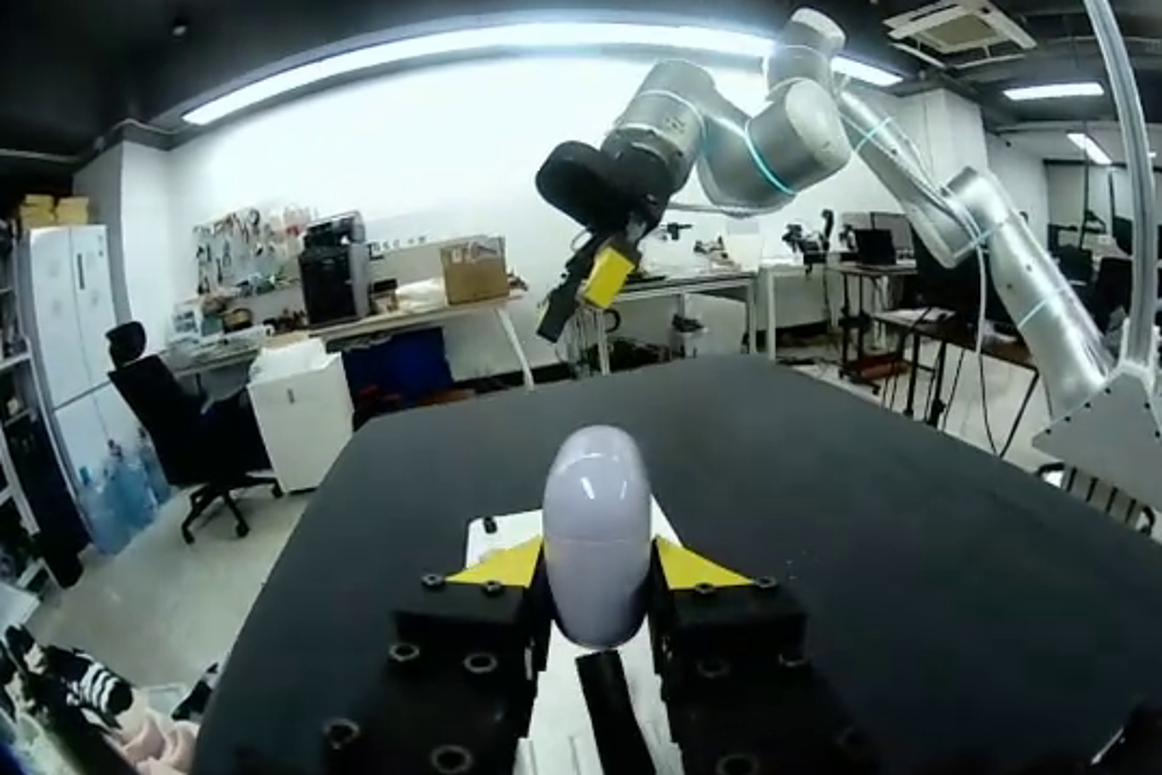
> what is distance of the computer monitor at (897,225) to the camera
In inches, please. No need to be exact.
137 inches
